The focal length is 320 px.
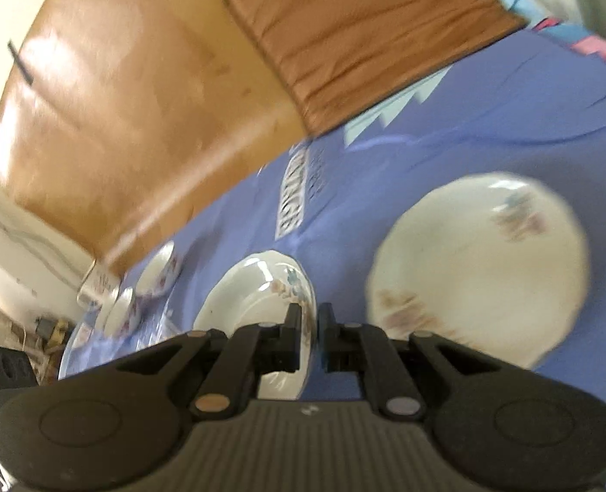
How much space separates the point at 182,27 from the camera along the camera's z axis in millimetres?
373

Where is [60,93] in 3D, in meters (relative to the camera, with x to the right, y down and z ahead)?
(-0.458, -0.281, 0.425)

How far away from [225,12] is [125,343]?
0.512 meters

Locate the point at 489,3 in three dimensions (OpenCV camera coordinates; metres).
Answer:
(0.269, -0.346, 0.304)

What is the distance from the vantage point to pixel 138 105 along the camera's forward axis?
1.524 ft

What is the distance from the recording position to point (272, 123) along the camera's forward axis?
492mm

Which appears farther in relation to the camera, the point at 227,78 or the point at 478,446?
the point at 227,78

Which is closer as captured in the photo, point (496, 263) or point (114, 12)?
point (496, 263)

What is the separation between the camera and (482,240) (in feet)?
0.478

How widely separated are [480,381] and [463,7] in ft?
1.585

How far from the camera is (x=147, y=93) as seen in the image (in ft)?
1.478

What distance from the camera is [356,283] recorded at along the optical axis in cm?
21.5

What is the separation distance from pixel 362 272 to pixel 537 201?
0.123m

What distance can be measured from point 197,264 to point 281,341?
34.8cm

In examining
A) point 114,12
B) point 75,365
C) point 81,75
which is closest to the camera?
point 114,12

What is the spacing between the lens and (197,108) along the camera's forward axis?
1.566 ft

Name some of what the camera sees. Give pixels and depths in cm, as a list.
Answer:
- blue patterned cloth [511,121]: 19.2 cm

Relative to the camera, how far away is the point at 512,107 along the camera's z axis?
0.201 m
